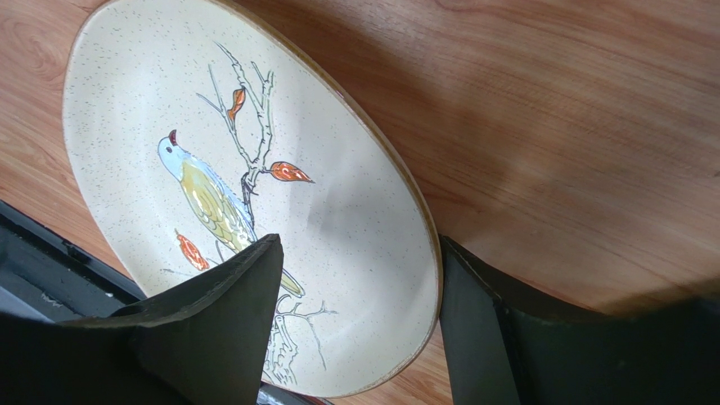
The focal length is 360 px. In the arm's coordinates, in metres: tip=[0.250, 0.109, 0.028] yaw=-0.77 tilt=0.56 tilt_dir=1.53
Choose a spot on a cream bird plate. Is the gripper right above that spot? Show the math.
Cream bird plate: pixel (228, 151)
Going straight down, the gripper lands at: (354, 241)
Offset right in the picture: about -0.064 m
Offset up in the picture: about 0.030 m
Picture right, in the arm's axes = (cos(yaw), sin(yaw)) = (cos(-0.77), sin(-0.77)) = (0.718, -0.696)
Picture up, in the arm's axes = (-sin(yaw), cos(yaw)) = (0.696, 0.718)
Move = offset right * picture right + offset up * picture up = -0.064 * (0.718, -0.696) + 0.030 * (0.696, 0.718) = (-0.025, 0.066) m
Target = tip + move = (0.250, 0.109) + (-0.025, 0.066) = (0.225, 0.175) m
Length of the move = sqrt((-0.025)^2 + 0.066^2) = 0.071 m
Lined up (within 0.02 m)? 0.071 >= 0.02, so no
